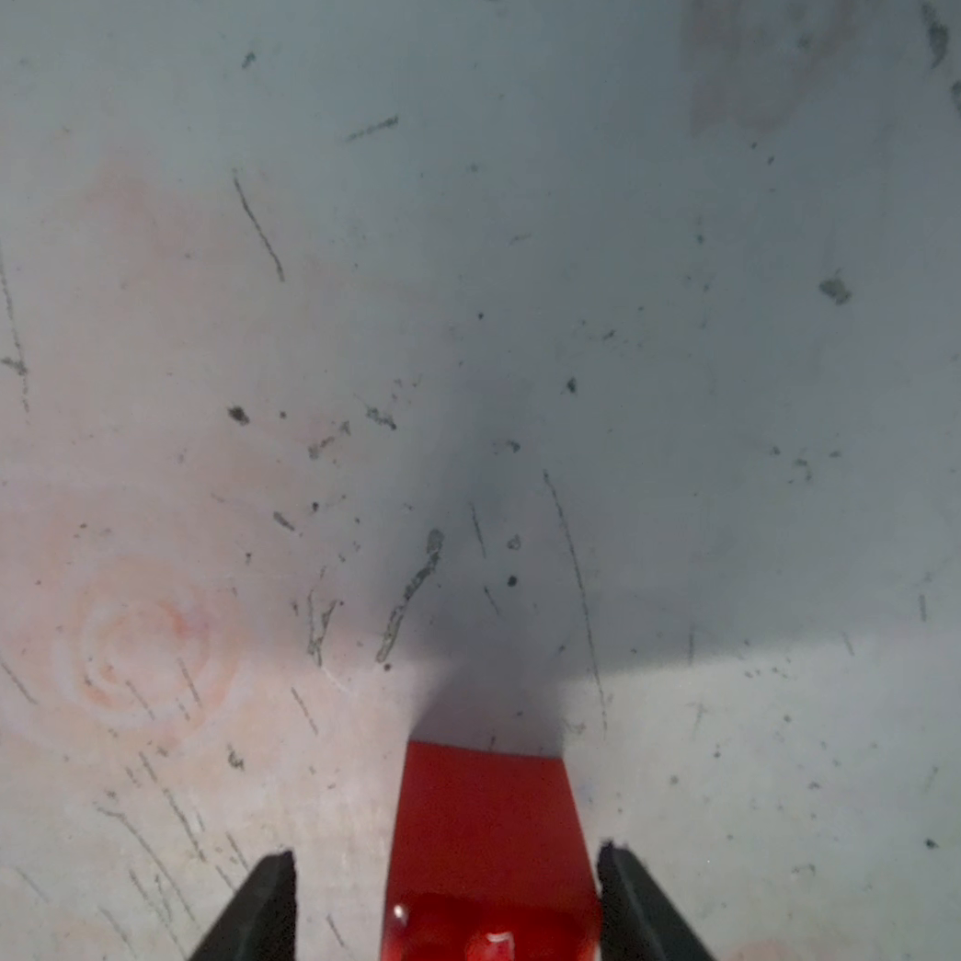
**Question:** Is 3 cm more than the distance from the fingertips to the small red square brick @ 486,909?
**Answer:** Yes

